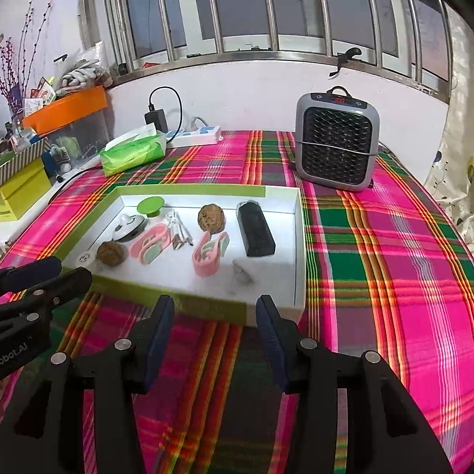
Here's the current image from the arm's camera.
Is the width of the walnut seen at x=211, y=216 above 0.62 inches? (yes/no)
Yes
Taking depth into account, what's the distance between the grey heater seen at x=337, y=129 and the walnut seen at x=211, y=216? Use inches. Roughly is fine. Digits only.
8
Find the distance between the walnut seen at x=211, y=216 and the camera. Use inches. Roughly is fine. Digits only.
9
